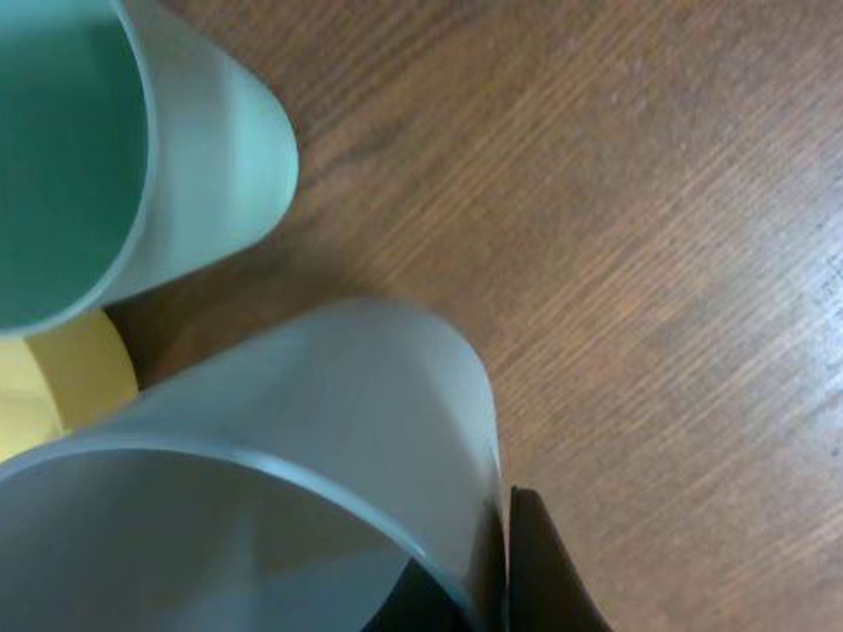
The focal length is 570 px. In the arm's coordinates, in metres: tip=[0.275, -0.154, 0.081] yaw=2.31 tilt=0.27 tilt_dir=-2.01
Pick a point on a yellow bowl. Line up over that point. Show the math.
Yellow bowl: at (16, 388)
Going straight down, the gripper lands at: (509, 373)
Offset right in the image ≈ -0.178 m
Offset up in the image ≈ -0.011 m
Image right, in the arm's axes = (cos(yaw), sin(yaw)) = (cos(2.31), sin(2.31)) = (-0.674, 0.739)
Image up, in the arm's axes = (-sin(yaw), cos(yaw)) = (-0.739, -0.674)
Move = offset right * image right + offset up * image up = -0.178 * (-0.674, 0.739) + (-0.011) * (-0.739, -0.674) = (0.128, -0.124) m
Target = tip + move = (0.275, -0.154) + (0.128, -0.124) = (0.403, -0.278) m
Length of the move = sqrt(0.128^2 + (-0.124)^2) = 0.178 m
Already lined up (within 0.02 m)? 0.178 >= 0.02, so no
